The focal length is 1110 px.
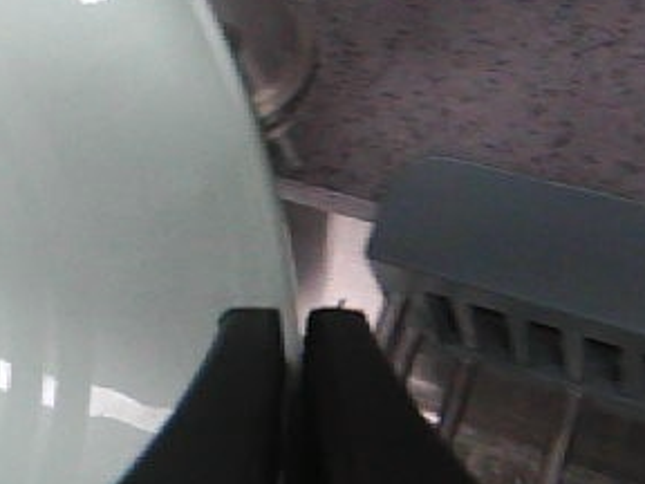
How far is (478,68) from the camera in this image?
1.110 feet

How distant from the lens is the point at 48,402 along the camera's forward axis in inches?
5.82

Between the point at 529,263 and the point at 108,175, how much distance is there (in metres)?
0.186

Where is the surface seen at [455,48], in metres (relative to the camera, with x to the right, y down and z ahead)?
(0.043, -0.061, 0.343)

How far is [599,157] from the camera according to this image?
317 mm

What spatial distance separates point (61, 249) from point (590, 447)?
230 millimetres

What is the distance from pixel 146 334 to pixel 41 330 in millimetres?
15

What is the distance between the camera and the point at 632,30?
33.0cm

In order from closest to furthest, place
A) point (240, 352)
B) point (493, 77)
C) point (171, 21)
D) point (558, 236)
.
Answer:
point (240, 352), point (171, 21), point (558, 236), point (493, 77)

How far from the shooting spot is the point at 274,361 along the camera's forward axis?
0.103m

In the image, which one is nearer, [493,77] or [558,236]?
[558,236]

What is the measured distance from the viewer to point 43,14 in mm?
141

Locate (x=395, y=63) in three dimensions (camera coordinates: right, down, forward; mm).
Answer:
(24, -56, 346)

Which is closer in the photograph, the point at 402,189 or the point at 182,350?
the point at 182,350

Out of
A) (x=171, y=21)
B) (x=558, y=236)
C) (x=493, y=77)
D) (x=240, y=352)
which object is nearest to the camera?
(x=240, y=352)

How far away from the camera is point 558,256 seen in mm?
305

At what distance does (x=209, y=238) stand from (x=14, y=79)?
3.4 cm

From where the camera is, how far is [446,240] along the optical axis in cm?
31.5

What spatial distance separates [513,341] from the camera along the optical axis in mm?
340

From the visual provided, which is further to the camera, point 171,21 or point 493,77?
point 493,77

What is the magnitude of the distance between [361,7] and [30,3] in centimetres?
22.7

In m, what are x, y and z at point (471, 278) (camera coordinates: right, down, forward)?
(0.042, 0.011, 0.310)

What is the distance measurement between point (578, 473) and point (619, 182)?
86mm
